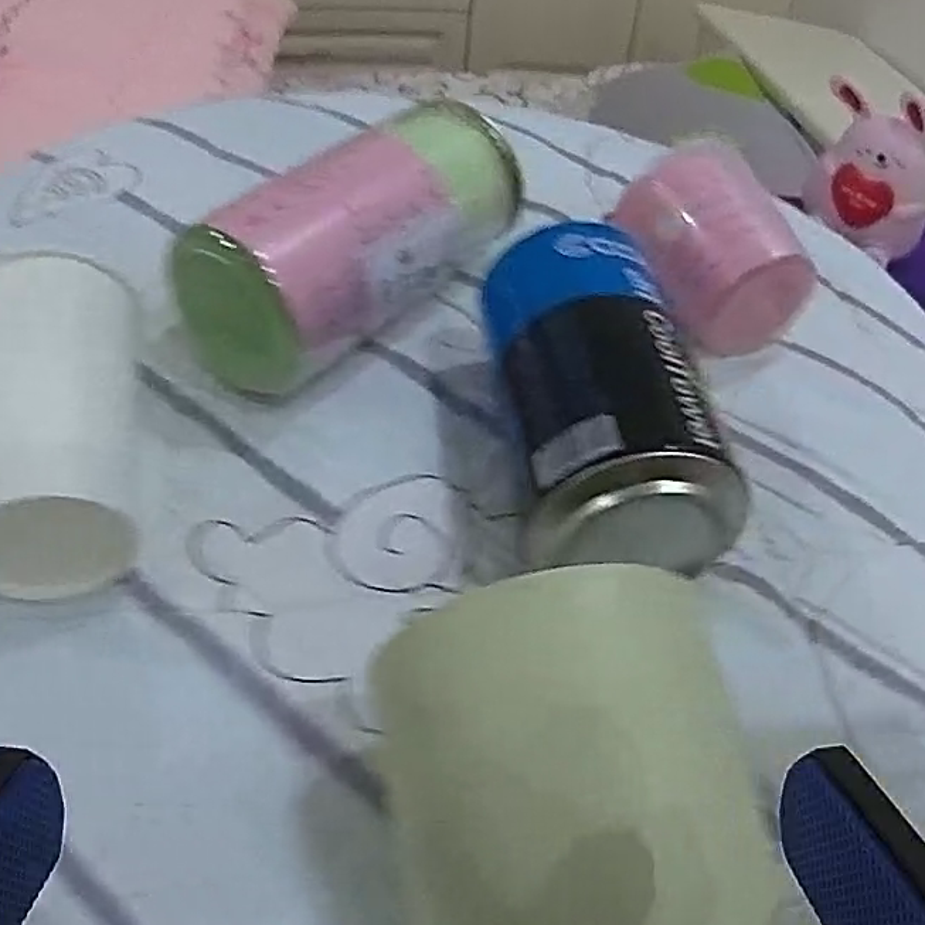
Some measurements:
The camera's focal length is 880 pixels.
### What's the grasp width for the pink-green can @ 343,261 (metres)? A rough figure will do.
0.06 m

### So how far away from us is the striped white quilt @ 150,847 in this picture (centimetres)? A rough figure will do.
19 cm

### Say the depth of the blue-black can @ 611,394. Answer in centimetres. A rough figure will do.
23 cm

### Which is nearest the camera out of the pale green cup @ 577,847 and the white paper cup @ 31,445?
The pale green cup

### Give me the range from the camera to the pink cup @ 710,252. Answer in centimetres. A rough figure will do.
30 cm

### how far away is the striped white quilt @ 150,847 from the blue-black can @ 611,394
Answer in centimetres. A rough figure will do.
16 cm

